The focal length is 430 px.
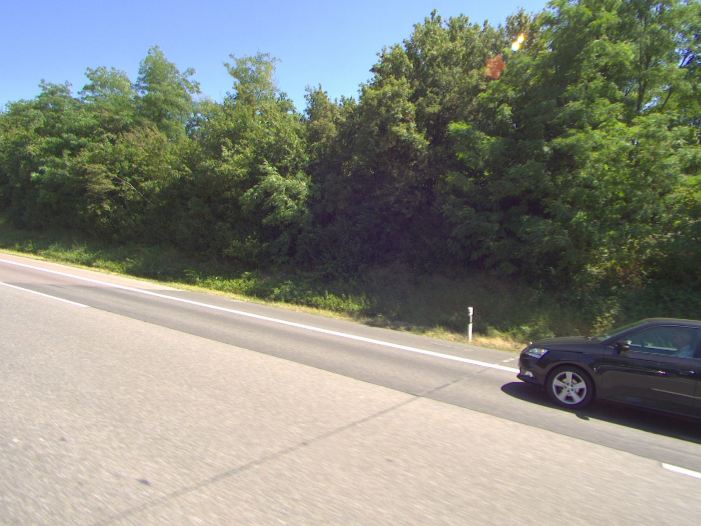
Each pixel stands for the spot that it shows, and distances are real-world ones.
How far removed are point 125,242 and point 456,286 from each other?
2413 centimetres

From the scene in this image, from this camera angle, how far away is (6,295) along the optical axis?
1127cm

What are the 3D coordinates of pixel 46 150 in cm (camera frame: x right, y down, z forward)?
(-2567, -916, 3814)

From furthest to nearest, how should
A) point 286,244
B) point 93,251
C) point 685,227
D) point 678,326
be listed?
point 93,251 → point 286,244 → point 685,227 → point 678,326

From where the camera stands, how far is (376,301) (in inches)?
702

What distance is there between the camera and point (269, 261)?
2355 cm

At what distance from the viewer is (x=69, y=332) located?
747cm

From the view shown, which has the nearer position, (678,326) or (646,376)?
(646,376)

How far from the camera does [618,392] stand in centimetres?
574

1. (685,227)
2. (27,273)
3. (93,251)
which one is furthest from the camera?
(93,251)

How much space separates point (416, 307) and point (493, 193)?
531 centimetres

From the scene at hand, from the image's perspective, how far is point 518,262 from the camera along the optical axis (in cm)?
1761

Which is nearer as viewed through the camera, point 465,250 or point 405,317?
point 405,317

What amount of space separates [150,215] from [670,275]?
2940cm

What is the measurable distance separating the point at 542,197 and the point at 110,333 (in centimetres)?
1521

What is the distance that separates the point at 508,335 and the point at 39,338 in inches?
489

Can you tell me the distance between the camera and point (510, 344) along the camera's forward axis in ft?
44.8

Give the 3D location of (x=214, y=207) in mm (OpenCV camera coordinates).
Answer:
(-8096, -3205, 26450)

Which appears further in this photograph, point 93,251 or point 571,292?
point 93,251

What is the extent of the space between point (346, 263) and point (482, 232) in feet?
21.5

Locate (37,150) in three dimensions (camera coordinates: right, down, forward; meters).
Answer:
(-27.45, -9.50, 39.65)

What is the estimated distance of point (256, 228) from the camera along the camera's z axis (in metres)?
24.1

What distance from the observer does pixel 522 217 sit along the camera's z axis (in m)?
16.1
